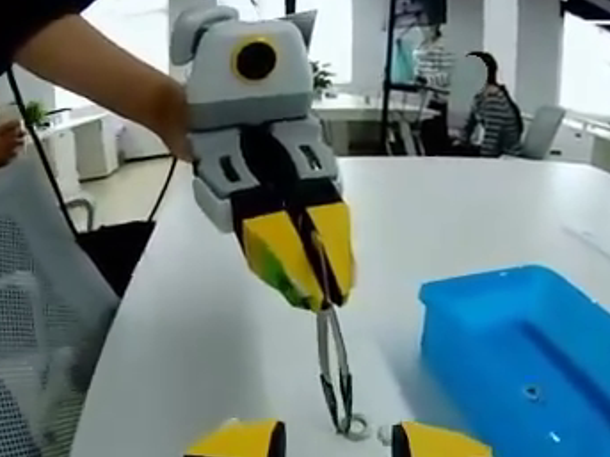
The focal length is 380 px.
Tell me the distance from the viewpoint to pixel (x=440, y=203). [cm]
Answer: 55.3cm.
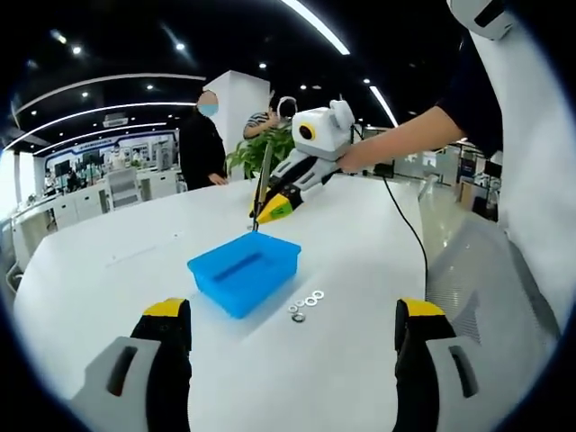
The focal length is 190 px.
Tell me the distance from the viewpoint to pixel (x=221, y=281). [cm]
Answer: 30.5cm.
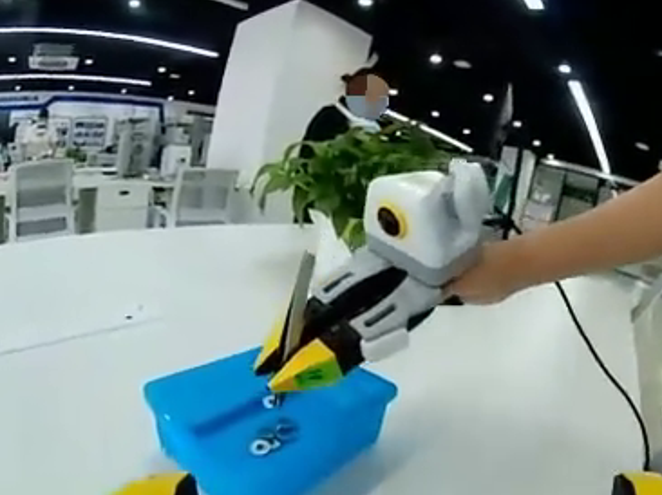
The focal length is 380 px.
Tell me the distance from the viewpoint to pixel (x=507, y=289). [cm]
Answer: 28.0cm.
